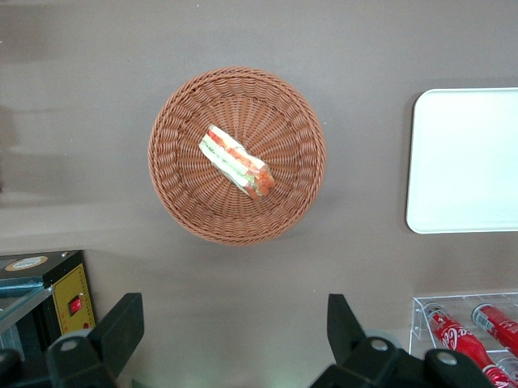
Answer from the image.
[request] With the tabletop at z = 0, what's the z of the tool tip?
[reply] 42.5 cm
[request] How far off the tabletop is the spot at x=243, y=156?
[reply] 10.5 cm
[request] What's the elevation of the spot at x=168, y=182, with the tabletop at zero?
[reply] 3.6 cm
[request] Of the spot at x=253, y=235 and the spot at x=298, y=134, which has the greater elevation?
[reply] the spot at x=253, y=235
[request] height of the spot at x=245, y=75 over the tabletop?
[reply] 5.1 cm
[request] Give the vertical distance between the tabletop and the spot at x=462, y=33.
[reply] 0.0 cm
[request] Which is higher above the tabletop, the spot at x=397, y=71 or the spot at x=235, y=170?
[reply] the spot at x=235, y=170
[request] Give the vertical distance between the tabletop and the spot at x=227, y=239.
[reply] 5.6 cm
